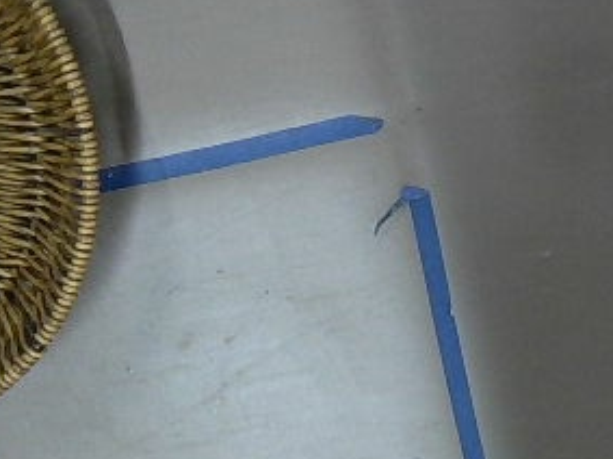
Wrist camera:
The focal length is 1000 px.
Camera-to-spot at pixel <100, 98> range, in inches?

18

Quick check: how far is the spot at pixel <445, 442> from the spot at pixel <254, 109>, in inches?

7

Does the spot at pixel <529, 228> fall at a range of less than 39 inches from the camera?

yes

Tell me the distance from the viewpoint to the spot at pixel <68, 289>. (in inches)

17

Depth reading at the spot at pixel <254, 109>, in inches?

17

